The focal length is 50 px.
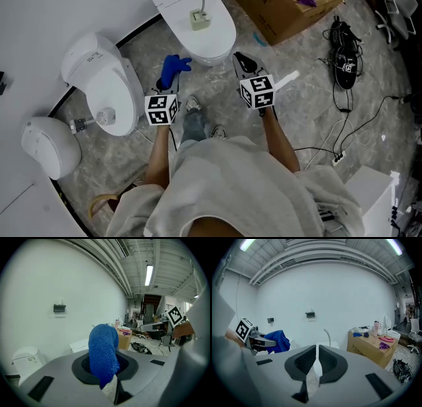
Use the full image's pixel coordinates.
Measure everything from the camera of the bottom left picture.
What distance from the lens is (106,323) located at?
1.525m

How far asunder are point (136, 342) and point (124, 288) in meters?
2.579

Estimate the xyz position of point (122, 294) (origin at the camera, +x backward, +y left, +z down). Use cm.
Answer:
(-241.1, -101.0, -155.9)

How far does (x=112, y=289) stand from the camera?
4.923ft

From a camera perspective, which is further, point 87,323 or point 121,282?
point 121,282

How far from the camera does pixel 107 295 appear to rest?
1345mm

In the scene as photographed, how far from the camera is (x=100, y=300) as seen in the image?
3.794 feet

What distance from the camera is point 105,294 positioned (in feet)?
4.170

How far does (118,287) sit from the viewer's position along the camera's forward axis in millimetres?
1867

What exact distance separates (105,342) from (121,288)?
292.9 cm

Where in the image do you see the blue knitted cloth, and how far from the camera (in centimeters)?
[103, 349], 6.5 centimeters

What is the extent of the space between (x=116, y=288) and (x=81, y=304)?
1722 millimetres

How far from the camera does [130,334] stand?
0.893 m

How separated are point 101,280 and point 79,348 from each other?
1.567m

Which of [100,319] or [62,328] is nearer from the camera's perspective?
[62,328]

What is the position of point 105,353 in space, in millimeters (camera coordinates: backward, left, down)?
(-62, -1, 42)

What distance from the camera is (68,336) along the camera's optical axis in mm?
694

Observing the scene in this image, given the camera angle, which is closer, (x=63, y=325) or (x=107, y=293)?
(x=63, y=325)
